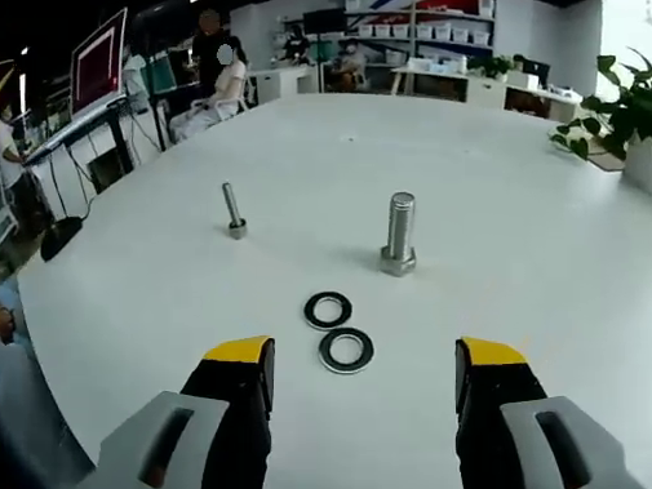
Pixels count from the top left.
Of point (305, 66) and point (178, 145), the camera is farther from point (305, 66).
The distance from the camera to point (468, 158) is 395 mm.
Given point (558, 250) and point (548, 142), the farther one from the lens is point (548, 142).
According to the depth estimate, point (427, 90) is 2934 mm from the camera.
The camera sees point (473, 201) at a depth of 289 mm.
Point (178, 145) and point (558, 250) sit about 793 mm from each other.
